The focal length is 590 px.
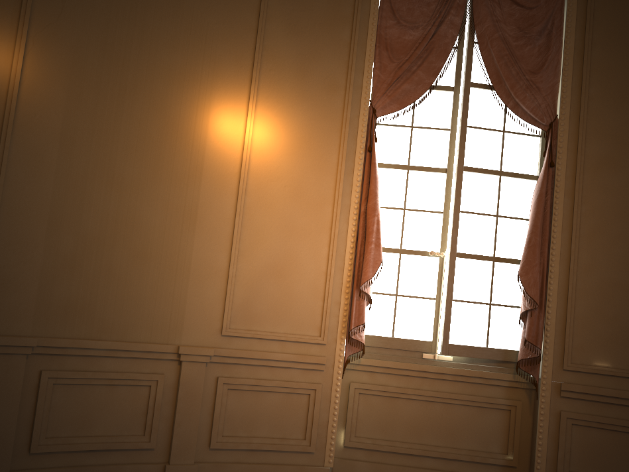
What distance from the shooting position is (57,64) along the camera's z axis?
3.40 metres

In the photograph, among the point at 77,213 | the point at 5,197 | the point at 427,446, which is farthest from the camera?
the point at 427,446

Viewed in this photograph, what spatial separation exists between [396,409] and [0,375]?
2482 millimetres

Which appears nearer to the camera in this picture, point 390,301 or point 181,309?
point 181,309

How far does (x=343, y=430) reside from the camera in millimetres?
4118

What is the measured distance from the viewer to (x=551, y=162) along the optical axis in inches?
155

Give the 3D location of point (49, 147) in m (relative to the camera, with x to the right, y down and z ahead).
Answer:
(-1.47, -0.49, 3.35)

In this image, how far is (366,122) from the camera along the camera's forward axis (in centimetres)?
413

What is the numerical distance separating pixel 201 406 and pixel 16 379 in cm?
107

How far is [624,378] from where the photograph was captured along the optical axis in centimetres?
360

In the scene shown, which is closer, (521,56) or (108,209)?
(108,209)

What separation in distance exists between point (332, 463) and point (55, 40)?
121 inches

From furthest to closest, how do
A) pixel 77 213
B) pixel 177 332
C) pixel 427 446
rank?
pixel 427 446, pixel 177 332, pixel 77 213

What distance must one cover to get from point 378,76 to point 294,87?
23.8 inches

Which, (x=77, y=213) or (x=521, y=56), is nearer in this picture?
(x=77, y=213)

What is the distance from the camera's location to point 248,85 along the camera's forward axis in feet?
13.0

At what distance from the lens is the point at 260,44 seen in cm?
401

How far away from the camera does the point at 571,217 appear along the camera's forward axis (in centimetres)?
387

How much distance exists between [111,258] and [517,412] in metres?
2.86

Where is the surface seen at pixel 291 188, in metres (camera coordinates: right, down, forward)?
(-0.16, -0.32, 3.99)

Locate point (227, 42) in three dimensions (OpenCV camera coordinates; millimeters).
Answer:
(-573, -1267, 3942)

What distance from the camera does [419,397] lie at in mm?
4077

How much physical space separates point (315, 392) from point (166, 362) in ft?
3.21
